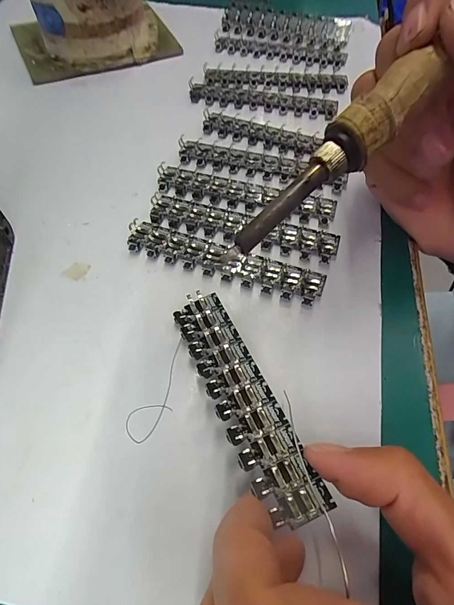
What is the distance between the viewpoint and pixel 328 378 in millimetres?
160

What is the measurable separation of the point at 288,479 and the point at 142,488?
0.193 ft

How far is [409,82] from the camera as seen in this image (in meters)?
0.140

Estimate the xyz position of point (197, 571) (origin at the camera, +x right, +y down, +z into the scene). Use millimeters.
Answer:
(-10, 96, 115)

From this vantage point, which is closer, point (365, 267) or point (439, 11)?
point (439, 11)

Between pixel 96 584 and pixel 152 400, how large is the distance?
0.070 m

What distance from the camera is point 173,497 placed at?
13.3cm

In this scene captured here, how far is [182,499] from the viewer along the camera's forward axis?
13.2cm

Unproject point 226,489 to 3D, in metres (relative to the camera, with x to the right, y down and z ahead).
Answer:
(0.000, 0.076, 0.134)

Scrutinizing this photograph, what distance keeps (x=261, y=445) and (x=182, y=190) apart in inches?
6.46

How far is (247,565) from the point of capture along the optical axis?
0.079 metres

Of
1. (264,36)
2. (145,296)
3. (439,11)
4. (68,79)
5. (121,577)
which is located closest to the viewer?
(121,577)

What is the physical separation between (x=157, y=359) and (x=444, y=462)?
13.5 cm

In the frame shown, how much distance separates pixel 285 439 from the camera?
0.423 feet

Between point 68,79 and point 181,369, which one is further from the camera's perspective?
point 68,79

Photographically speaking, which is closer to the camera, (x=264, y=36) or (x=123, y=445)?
(x=123, y=445)

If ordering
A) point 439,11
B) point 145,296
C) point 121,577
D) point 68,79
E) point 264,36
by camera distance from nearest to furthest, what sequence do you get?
1. point 121,577
2. point 439,11
3. point 145,296
4. point 68,79
5. point 264,36

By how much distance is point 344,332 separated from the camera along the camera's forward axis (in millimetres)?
175

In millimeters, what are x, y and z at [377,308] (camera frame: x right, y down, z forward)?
(78, 4, 183)

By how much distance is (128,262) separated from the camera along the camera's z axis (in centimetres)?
20.2

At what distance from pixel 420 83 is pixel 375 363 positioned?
111 mm

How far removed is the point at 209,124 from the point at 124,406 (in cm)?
20.3

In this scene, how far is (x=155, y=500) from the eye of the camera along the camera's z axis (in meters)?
0.132
